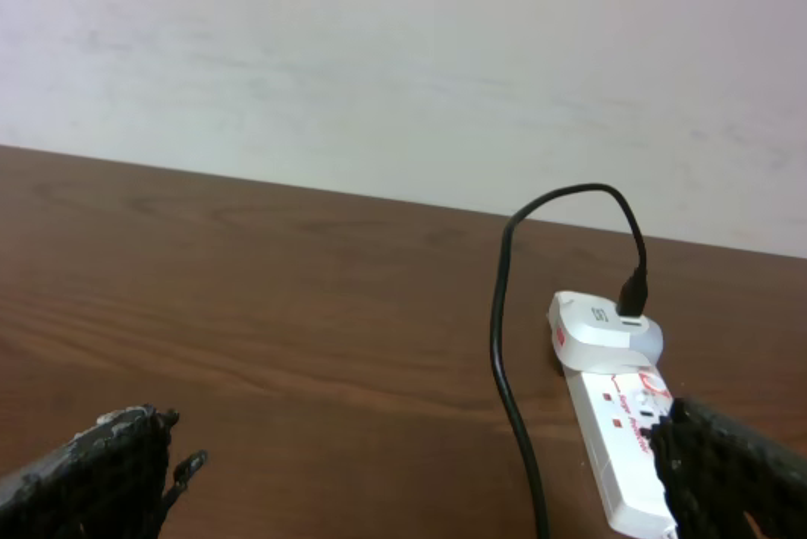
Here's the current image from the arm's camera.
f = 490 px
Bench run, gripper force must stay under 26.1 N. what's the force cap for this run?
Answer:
26.1 N
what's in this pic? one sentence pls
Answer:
A brown wood-look surface against a pale wall, with a white power strip, a white plug-in adapter and a black cable on the right, and dark gripper fingers at the lower edges.
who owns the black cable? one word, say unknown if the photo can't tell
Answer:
Unknown
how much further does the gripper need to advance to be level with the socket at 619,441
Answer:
0.151 m.
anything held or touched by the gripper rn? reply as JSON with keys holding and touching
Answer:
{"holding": null, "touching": "unclear"}
